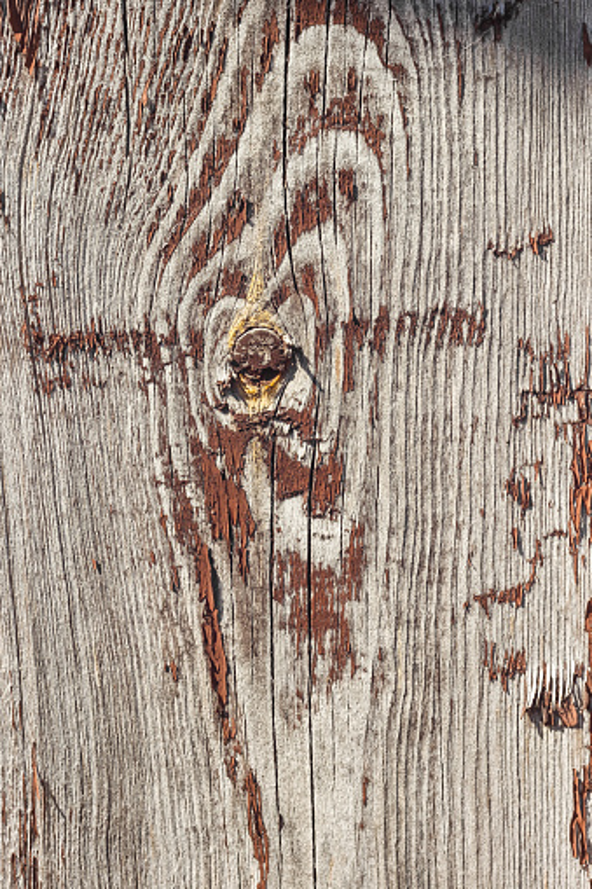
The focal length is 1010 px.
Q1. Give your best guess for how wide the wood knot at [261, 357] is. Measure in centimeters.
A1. roughly 1.8 cm

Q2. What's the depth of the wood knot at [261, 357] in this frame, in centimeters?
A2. roughly 28.9 cm

